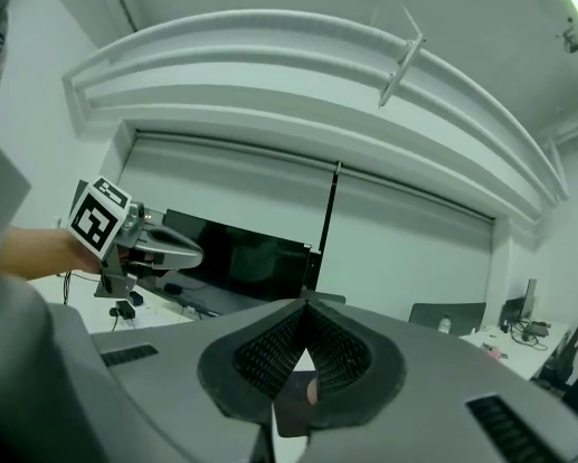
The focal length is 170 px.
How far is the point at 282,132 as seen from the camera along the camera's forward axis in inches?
35.54

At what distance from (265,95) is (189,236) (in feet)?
2.918

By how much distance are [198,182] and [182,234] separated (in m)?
0.620

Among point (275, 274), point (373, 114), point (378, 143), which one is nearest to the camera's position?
point (275, 274)

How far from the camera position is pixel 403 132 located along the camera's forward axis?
81.1 centimetres

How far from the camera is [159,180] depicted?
1.126m

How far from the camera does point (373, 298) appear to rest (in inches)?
40.39

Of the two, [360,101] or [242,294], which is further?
[360,101]

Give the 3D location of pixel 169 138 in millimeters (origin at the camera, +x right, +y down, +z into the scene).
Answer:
(-982, -726, 1112)

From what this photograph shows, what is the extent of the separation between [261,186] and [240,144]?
13.38 inches

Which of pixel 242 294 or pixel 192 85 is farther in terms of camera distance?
pixel 192 85

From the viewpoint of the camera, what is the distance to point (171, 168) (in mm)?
1129

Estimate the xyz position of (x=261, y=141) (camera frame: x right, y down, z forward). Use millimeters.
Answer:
(-198, -601, 1047)

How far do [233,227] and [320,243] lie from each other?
1.984ft

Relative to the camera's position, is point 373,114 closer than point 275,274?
No

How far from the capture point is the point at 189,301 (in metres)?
0.644

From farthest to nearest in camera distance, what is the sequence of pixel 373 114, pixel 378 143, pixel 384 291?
pixel 384 291
pixel 378 143
pixel 373 114

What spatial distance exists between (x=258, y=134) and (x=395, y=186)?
1007 mm

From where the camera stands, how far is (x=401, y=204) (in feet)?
3.501

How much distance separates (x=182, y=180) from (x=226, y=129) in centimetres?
49.5

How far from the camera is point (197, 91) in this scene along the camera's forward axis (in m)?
0.858

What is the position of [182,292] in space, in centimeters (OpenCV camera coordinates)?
(-45.0, 26.0, 64.9)

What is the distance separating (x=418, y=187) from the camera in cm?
103.9
